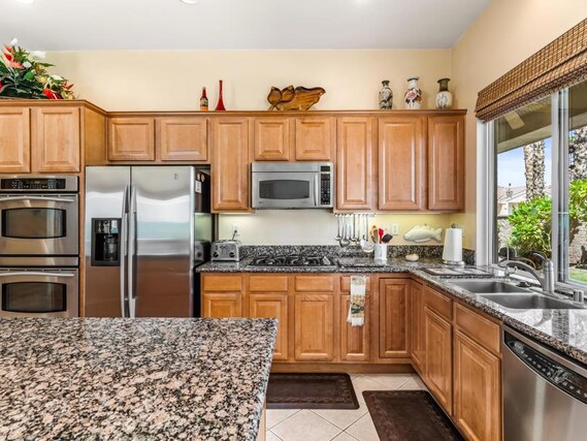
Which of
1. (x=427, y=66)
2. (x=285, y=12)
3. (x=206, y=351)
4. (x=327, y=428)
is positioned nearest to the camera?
(x=206, y=351)

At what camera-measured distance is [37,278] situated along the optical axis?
105 inches

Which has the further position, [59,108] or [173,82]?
[173,82]

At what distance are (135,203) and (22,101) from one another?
1330mm

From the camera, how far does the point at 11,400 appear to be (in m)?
0.73

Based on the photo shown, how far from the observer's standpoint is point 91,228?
2.64 meters

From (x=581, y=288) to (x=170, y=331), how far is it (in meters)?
2.17

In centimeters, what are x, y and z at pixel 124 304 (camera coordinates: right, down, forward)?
(-134, 66, 261)

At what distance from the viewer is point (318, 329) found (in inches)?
108

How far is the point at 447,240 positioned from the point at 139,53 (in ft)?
11.5

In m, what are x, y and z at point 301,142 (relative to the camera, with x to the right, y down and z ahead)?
(0.08, -0.72, 3.02)

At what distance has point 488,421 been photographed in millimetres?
1621

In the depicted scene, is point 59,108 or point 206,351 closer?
point 206,351

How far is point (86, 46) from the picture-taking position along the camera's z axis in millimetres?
3295

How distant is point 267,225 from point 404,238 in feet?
4.57

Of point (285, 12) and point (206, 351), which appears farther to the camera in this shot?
point (285, 12)

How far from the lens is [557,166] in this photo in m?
2.05

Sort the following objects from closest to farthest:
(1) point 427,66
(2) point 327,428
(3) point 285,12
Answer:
1. (2) point 327,428
2. (3) point 285,12
3. (1) point 427,66

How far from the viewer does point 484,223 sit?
286cm

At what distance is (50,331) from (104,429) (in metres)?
0.75

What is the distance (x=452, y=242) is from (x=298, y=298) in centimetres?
142

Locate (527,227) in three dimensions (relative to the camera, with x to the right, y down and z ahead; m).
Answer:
(1.69, 0.05, 2.38)

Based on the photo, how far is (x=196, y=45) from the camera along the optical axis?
3.27m
